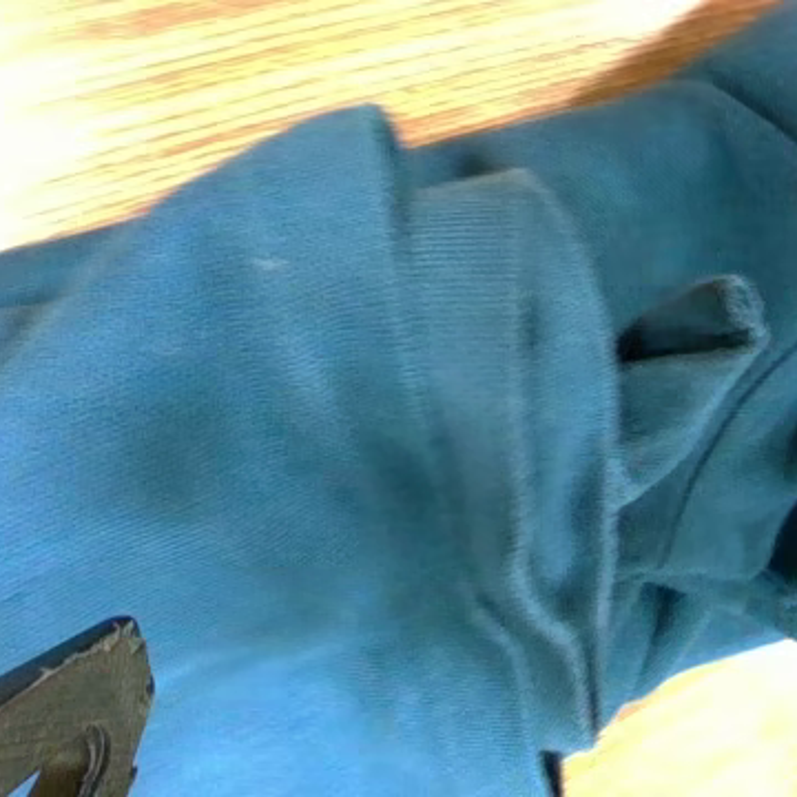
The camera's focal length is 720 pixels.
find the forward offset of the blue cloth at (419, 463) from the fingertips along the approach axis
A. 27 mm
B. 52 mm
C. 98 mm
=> B. 52 mm
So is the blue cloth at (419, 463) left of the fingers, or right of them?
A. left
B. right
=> A. left
